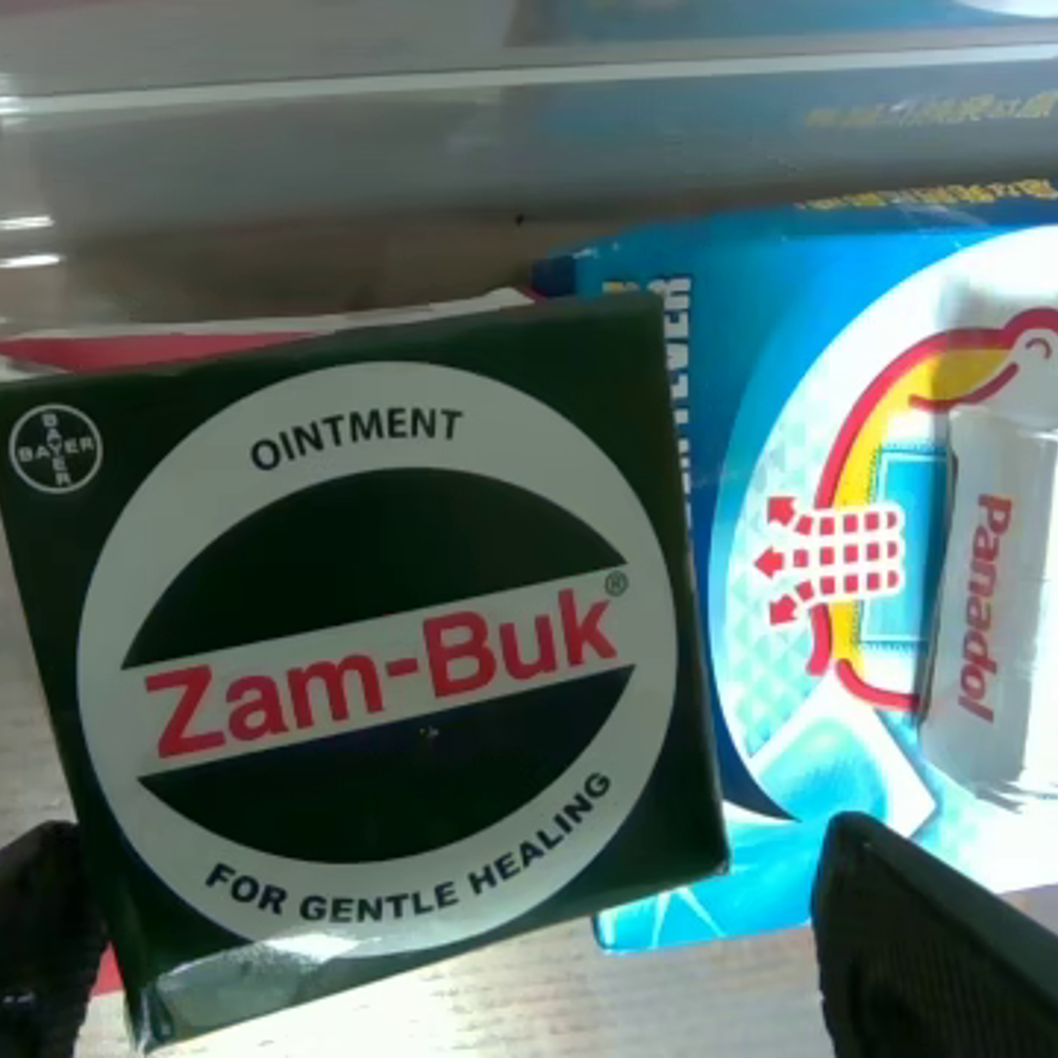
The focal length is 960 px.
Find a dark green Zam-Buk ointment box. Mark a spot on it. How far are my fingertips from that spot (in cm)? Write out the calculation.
Where the fingertips would meet: at (428, 869), depth ~ 9.5 cm
Dark green Zam-Buk ointment box: at (348, 524), depth ~ 8.4 cm
Forward = object depth - fingertip depth = 8.4 - 9.5 = -1.1 cm
Right of the fingertips ~ -0.7 cm
Down from the fingertips ~ -3.4 cm
Total distance = sqrt(forward**2 + right**2 + down**2) = sqrt((-1.1)**2 + (-0.7)**2 + (-3.4)**2) = 3.6 cm
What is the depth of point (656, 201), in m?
0.150
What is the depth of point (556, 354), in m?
0.085
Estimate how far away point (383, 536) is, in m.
0.084
